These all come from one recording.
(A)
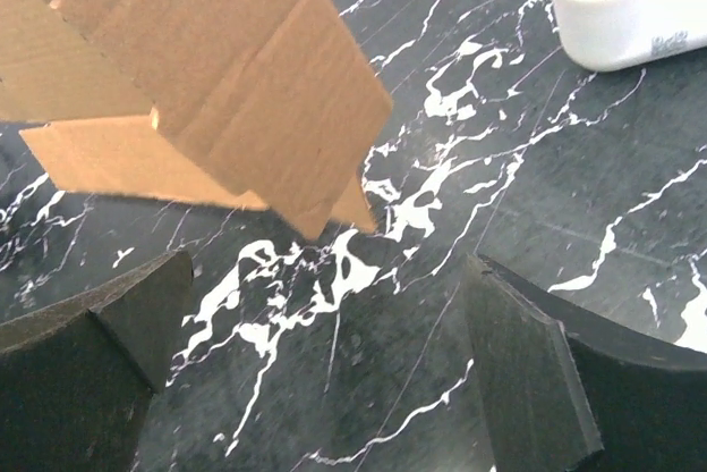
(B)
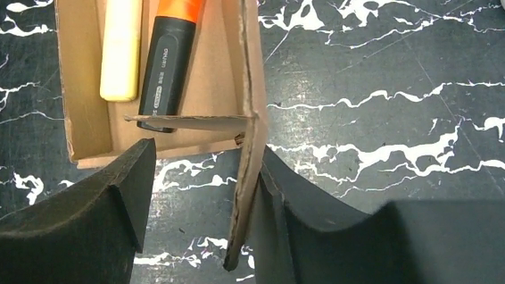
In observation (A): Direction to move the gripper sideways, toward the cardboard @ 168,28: left.
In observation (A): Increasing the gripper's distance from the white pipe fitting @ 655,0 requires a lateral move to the left.
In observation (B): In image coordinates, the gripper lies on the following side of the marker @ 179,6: right.
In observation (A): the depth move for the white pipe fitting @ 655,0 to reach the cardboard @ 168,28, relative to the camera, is closer
